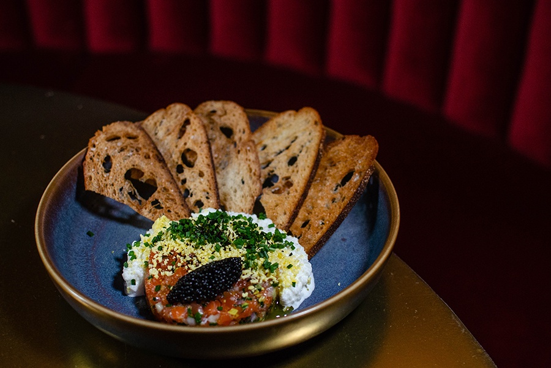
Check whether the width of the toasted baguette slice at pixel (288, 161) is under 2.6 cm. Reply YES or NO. NO.
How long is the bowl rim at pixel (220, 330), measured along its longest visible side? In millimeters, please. 200 mm.
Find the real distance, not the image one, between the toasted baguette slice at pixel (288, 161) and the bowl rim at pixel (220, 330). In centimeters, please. 21.6 cm.
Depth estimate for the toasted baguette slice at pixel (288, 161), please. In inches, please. 25.3 in.
